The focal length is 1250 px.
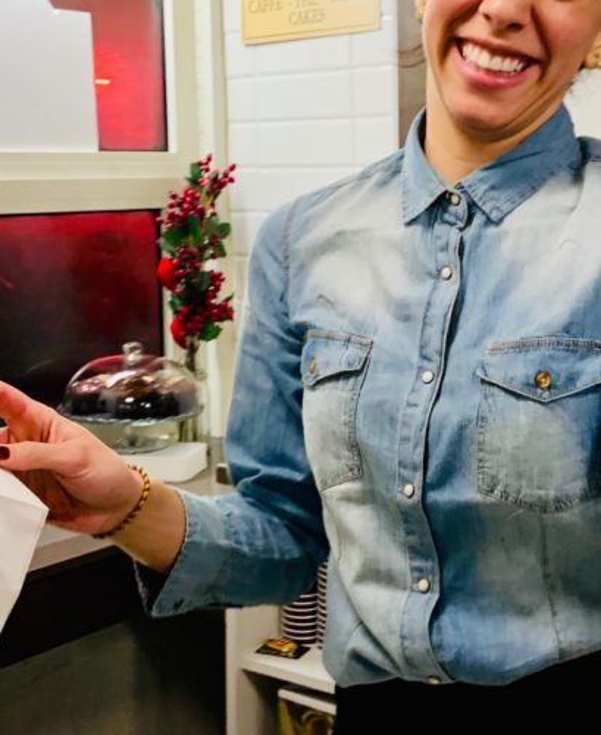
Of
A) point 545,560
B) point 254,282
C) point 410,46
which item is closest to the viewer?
point 545,560

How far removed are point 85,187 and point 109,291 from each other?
277mm

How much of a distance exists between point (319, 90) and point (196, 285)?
56 cm

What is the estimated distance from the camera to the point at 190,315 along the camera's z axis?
3022mm

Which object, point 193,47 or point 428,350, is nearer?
point 428,350

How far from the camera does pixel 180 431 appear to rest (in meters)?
3.14

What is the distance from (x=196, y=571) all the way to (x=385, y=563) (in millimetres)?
199

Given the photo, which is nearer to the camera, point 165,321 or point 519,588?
point 519,588

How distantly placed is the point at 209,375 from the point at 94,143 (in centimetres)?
68

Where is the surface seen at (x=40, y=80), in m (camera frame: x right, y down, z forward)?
(-0.60, -0.66, 2.93)

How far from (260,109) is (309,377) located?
6.56 ft

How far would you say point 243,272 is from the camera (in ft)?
10.7

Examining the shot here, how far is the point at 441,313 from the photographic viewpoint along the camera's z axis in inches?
47.6

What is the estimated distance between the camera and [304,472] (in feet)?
4.42

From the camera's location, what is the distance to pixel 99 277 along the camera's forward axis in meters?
3.14

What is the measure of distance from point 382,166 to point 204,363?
204 cm

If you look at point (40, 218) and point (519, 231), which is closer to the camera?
point (519, 231)

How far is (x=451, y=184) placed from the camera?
1.25 m

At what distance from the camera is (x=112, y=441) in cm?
294

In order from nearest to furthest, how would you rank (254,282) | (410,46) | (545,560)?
(545,560) → (254,282) → (410,46)

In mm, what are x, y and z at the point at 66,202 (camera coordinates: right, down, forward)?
(-550, -390, 2992)

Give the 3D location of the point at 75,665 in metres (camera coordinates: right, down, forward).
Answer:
(-0.51, 0.68, 2.88)

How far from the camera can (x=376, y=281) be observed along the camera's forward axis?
4.14 feet
